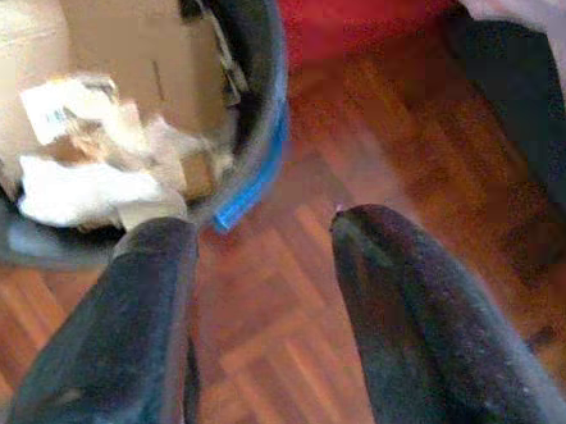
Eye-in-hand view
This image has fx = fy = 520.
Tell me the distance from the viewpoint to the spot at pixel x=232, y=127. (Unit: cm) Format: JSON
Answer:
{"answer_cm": 47.2}
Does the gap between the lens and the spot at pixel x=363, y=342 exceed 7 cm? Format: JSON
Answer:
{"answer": true}
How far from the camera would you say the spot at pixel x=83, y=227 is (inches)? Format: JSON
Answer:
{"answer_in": 16.8}
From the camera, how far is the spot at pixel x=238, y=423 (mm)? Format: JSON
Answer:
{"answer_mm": 633}
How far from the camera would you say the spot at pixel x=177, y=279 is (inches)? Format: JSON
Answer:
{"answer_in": 2.9}
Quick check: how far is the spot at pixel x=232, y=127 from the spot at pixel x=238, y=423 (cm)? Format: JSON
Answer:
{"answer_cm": 37.4}
